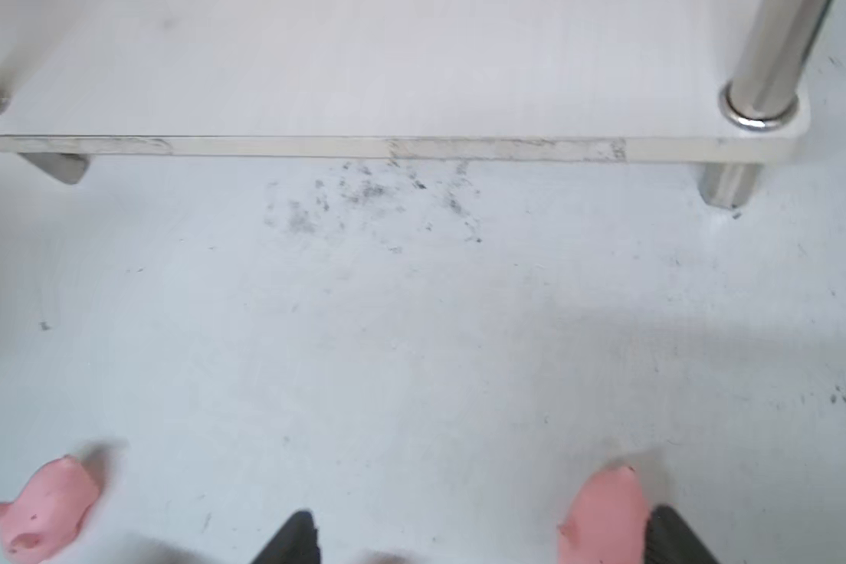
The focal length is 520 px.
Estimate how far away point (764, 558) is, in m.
0.211
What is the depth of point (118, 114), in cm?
33.4
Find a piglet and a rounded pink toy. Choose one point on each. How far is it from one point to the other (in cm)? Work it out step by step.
Piglet: pixel (37, 523), depth ≈ 25.8 cm
Rounded pink toy: pixel (604, 530), depth ≈ 22.1 cm
Difference in the image plane ≈ 27.6 cm
Depth difference = 25.8 - 22.1 = 3.7 cm
Total distance = √(difference in the image plane² + depth difference²) = √(27.6² + 3.7²) = 27.8 cm
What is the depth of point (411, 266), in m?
0.312
